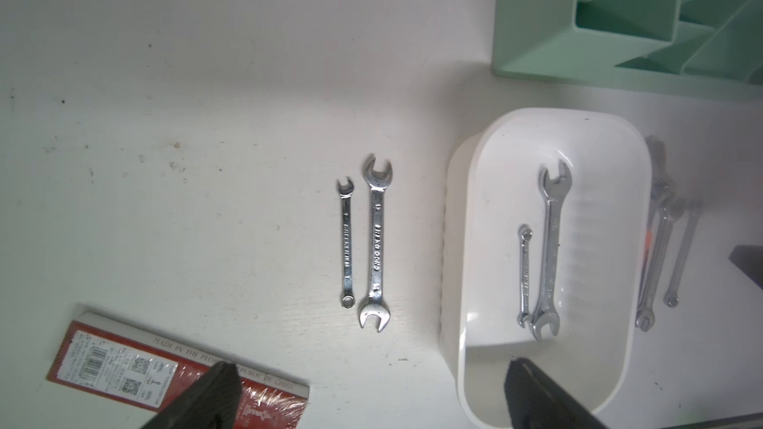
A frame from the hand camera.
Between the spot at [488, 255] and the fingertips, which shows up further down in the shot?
The fingertips.
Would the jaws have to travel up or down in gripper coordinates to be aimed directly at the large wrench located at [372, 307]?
down
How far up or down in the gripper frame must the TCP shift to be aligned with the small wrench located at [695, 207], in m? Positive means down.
0.061
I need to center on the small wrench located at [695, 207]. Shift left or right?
right
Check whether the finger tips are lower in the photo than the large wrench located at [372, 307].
Yep.
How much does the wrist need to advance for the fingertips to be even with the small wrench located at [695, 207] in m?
0.238
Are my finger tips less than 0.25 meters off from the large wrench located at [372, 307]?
Yep.
